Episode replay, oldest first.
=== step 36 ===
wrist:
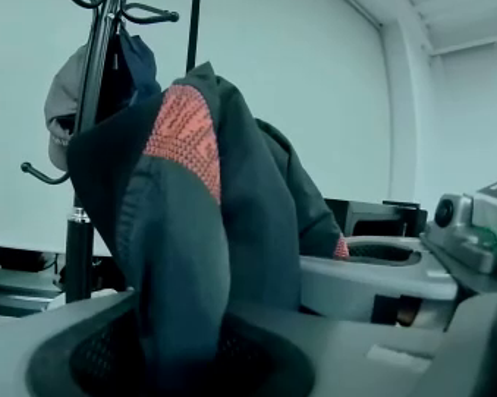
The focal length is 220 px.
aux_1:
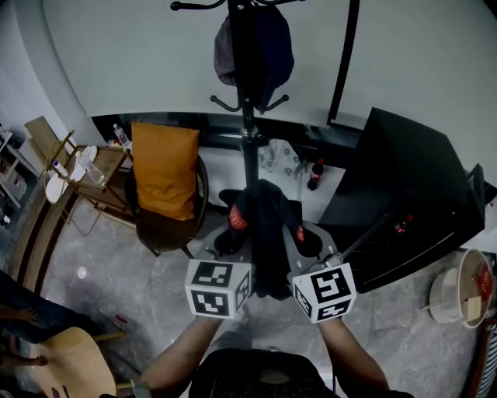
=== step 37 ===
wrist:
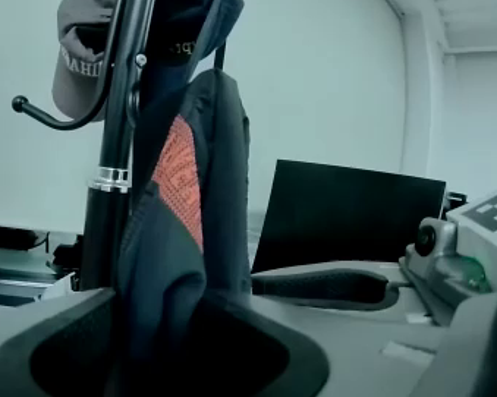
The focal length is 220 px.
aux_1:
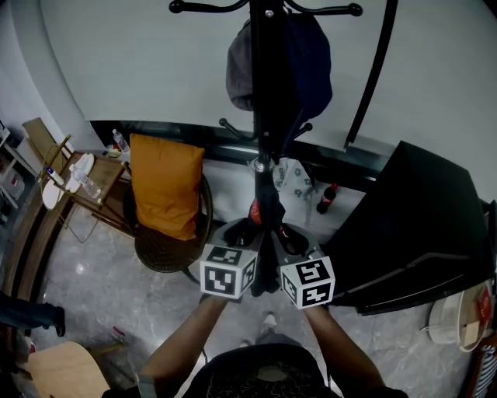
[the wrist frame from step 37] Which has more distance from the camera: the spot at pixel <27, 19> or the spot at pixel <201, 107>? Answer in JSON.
{"estimate": "spot at pixel <27, 19>"}
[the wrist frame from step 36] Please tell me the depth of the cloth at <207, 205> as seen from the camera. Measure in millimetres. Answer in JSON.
{"estimate_mm": 81}
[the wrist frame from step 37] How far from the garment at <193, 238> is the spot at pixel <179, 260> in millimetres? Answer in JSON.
{"estimate_mm": 11}
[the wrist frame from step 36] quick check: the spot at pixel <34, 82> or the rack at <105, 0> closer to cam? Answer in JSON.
{"estimate": "rack at <105, 0>"}
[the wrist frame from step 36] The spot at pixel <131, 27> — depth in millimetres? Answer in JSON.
{"estimate_mm": 596}
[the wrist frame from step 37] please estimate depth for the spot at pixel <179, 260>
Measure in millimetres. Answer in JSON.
{"estimate_mm": 86}
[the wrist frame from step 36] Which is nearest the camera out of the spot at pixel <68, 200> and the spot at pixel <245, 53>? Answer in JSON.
{"estimate": "spot at pixel <68, 200>"}
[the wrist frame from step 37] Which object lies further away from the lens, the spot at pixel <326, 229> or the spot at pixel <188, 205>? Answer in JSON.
{"estimate": "spot at pixel <326, 229>"}
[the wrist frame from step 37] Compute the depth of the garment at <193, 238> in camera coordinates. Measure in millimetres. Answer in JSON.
{"estimate_mm": 92}
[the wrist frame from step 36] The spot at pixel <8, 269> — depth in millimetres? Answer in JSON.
{"estimate_mm": 720}
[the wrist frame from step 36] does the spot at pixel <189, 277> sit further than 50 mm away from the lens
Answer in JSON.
{"estimate": true}
